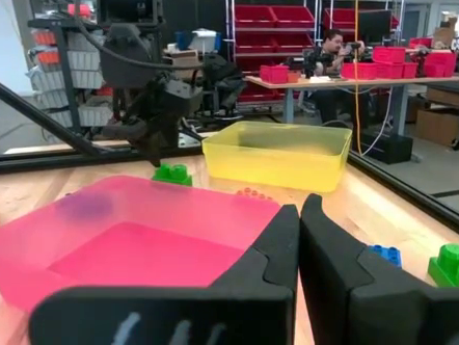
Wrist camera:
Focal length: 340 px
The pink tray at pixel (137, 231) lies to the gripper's left.
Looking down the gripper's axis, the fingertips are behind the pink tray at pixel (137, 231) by 29.1 cm.
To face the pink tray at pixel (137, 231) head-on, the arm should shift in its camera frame down.
